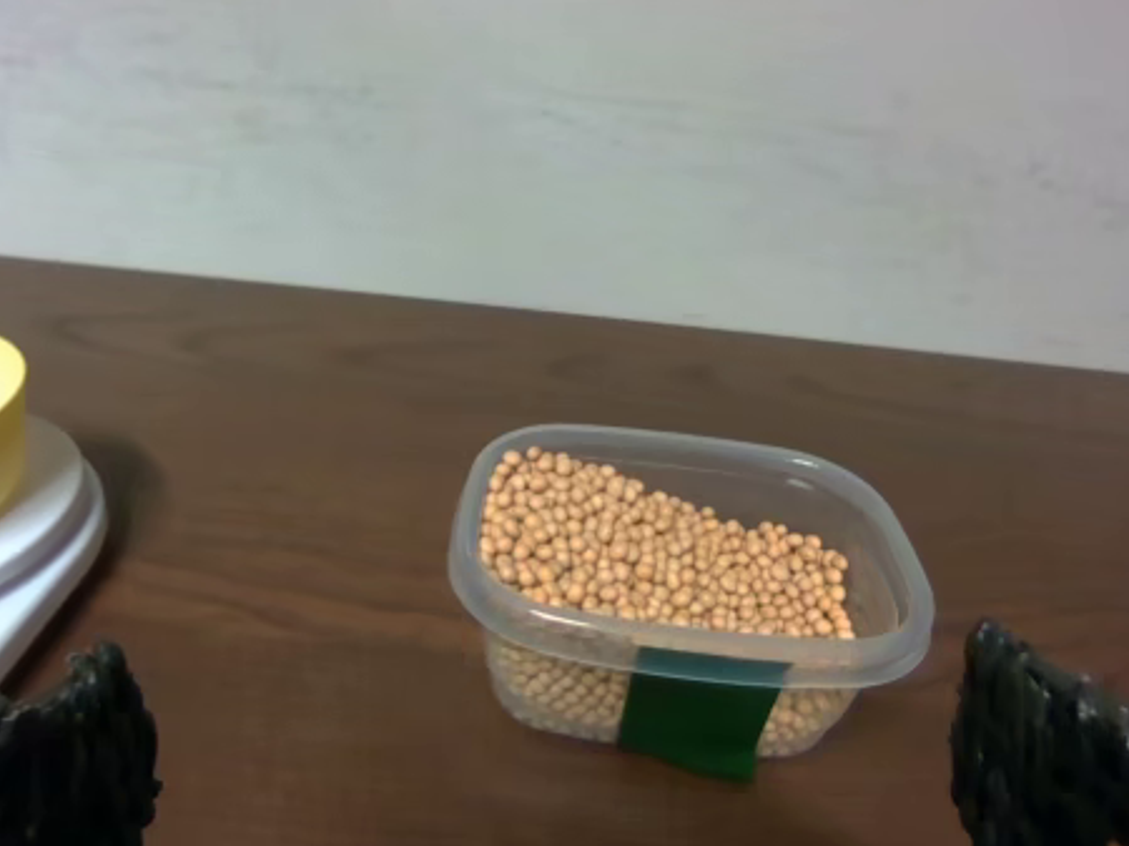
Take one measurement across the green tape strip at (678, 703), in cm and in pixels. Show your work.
Real size: about 4.5 cm
Edges: (628, 692), (762, 723)
Size in pixels = sqrt((762 - 628)^2 + (723 - 692)^2) = 138 px
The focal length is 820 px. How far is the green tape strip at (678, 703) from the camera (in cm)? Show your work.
Distance = focal length * real size / size in pixels = 820 * 4.5 / 138 = 26.7 cm
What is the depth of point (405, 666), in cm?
31.4
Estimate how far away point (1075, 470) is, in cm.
47.8
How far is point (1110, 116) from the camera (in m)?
0.545
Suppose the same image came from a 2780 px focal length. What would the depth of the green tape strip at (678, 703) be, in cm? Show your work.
Distance = focal length * real size / size in pixels = 2780 * 4.5 / 138 = 90.7 cm
